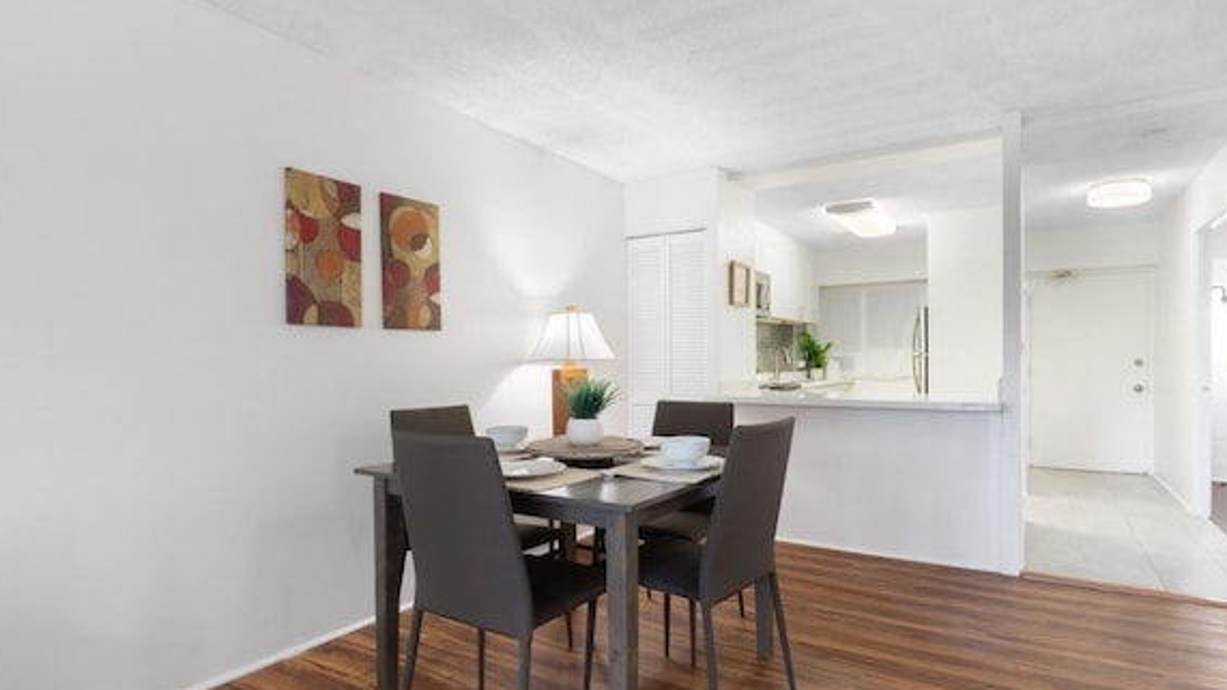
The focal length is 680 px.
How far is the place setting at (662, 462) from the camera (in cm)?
222.7
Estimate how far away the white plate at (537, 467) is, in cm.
218.4
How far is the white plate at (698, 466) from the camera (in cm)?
227.7
